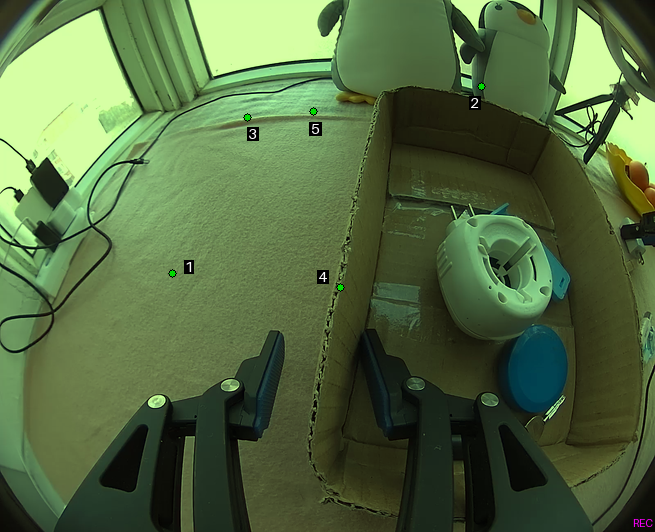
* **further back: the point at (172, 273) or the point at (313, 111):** the point at (313, 111)
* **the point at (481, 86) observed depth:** 23.3cm
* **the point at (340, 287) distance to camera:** 8.2cm
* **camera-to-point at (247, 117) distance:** 28.9cm
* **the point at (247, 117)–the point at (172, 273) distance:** 24.4cm
